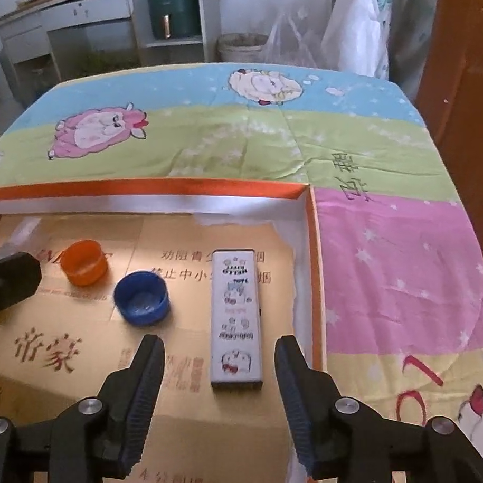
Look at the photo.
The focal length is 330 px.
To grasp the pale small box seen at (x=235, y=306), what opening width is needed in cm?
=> 2.4 cm
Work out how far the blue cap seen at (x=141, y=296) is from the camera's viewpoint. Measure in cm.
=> 17.9 cm
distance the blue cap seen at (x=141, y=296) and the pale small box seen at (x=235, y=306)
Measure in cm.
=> 5.4 cm
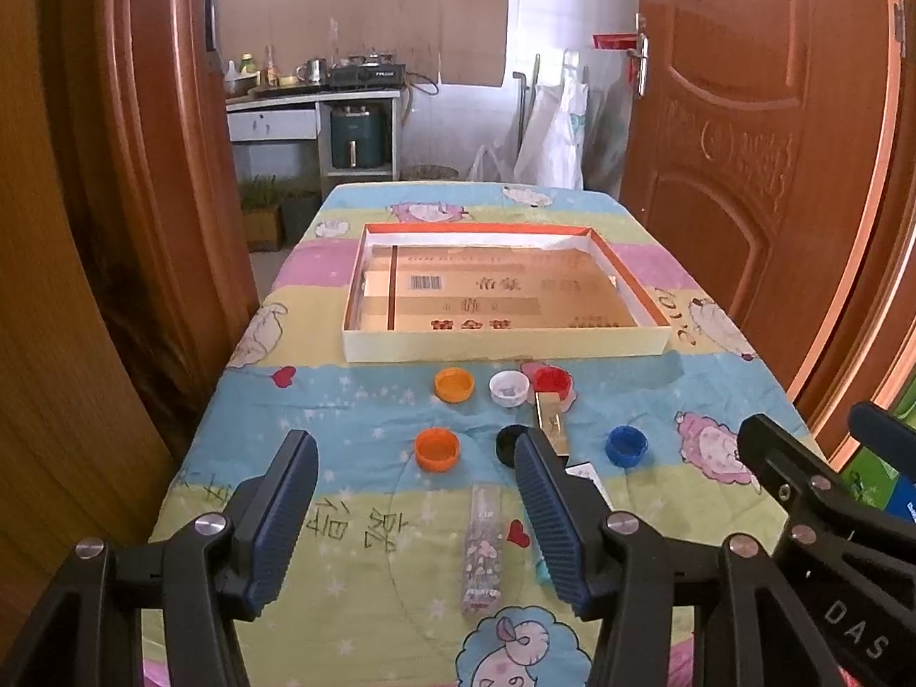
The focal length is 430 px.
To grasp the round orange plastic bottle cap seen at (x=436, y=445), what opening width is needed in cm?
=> 3.0 cm
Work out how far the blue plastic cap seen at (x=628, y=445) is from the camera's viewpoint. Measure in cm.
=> 28.3 cm
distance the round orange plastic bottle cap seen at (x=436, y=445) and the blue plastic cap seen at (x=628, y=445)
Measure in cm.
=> 14.2 cm
